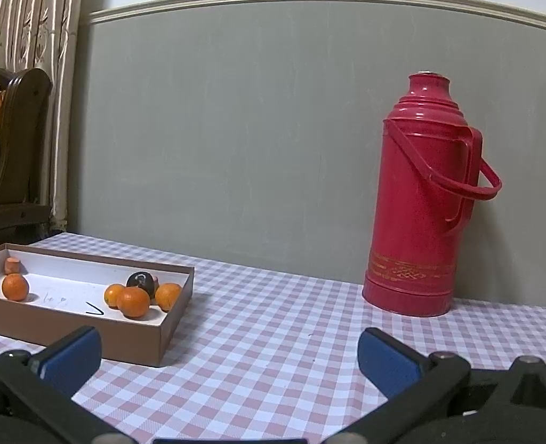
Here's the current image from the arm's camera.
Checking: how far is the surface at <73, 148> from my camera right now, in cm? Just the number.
90.1
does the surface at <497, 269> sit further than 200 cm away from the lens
no
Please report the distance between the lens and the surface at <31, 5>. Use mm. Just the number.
790
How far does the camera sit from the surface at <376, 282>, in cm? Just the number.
61.3
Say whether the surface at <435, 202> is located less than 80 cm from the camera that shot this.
yes
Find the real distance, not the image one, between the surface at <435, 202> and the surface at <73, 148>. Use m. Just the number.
0.834
